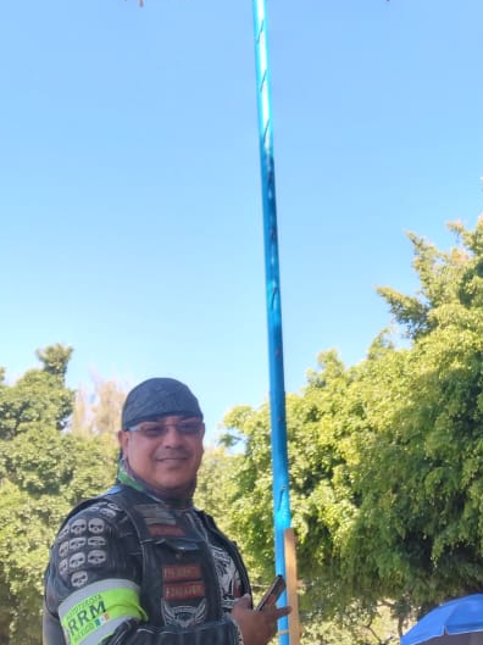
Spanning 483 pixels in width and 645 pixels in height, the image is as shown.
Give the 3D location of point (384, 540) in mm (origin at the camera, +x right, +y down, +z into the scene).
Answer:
(2656, 4016, 18994)

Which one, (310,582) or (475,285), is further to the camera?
(310,582)

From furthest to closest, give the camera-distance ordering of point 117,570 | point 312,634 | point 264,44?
point 312,634 → point 264,44 → point 117,570

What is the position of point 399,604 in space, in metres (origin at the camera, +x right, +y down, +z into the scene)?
(4.19, 7.42, 27.26)

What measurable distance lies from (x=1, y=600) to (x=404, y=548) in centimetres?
1284

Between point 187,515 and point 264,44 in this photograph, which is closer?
point 187,515

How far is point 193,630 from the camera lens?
2.24m

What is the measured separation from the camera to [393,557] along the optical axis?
18.8 metres

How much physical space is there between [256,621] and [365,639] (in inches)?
1612

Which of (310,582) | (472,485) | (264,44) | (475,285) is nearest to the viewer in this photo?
(264,44)

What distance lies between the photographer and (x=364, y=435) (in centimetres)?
2051

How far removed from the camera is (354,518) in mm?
20513

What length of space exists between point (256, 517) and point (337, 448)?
7.93 ft

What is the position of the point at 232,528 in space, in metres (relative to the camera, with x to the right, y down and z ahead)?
(-0.19, 4.88, 24.77)

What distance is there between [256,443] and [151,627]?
20873 millimetres

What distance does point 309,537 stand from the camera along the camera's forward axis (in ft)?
73.5

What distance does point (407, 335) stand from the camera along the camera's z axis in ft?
83.2

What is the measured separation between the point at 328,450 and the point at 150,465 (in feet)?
65.4

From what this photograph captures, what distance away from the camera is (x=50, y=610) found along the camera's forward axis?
2.35 meters

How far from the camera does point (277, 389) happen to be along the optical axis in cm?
862

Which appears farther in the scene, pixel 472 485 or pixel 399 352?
pixel 399 352

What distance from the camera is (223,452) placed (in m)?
29.7

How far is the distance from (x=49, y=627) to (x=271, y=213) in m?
6.86
